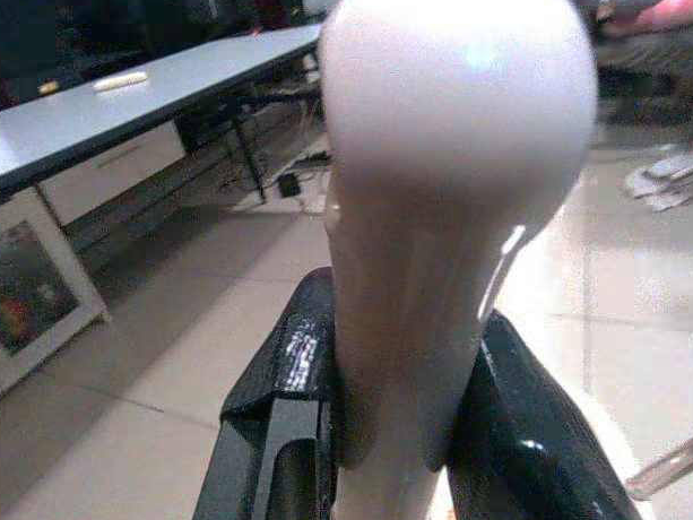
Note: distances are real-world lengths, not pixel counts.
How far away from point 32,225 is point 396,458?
1382mm

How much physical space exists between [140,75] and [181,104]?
391 mm

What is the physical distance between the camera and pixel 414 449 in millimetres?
69

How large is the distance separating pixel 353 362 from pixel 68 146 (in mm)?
738

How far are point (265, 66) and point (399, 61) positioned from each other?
3.310 feet

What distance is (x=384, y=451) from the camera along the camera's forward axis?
69 millimetres

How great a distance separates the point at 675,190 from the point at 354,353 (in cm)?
160.7

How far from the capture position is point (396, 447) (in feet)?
0.223

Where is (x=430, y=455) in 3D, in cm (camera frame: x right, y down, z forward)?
(1.3, 3.1, 7.2)

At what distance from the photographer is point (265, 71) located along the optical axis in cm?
97.7

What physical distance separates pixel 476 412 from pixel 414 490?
22 mm

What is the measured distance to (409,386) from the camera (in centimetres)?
6.0

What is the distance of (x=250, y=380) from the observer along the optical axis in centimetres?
6.9

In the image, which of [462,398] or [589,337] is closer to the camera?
[462,398]

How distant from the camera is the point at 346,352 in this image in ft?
0.208

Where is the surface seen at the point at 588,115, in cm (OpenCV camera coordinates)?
(3.2, -1.9, 6.0)

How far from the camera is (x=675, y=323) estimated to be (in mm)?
969

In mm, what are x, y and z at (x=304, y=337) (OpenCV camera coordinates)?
(-6, 11, 68)

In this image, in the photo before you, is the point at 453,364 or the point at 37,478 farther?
the point at 37,478

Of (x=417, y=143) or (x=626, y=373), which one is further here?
(x=626, y=373)

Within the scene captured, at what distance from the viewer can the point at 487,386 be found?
6.7cm
